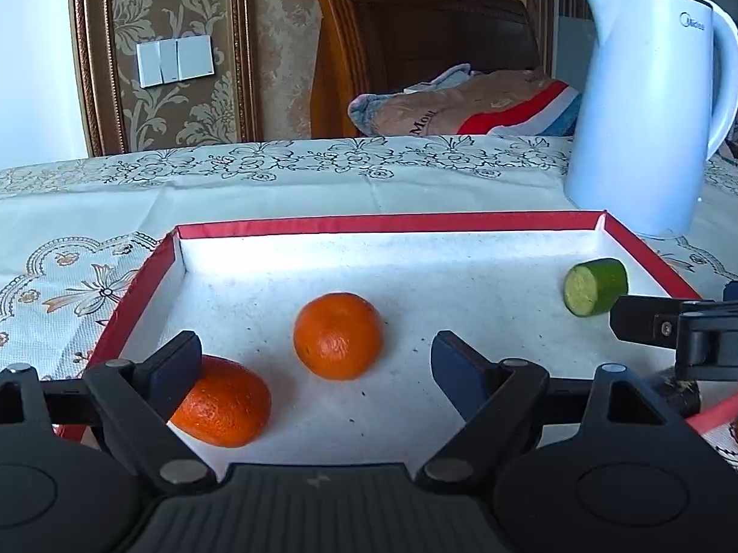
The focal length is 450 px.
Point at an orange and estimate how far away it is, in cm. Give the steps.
Position in the image: (337, 339)
Opposite edges: (293, 336), (382, 336)
Size in pixels = 382 − 293 = 89 px
Physical size ≈ 4.2 cm
Depth = focal length × physical size / size in pixels = 450 × 4.2 / 89 = 21.2 cm
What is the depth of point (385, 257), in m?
0.298
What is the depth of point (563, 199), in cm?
40.3
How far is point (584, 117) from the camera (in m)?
0.369
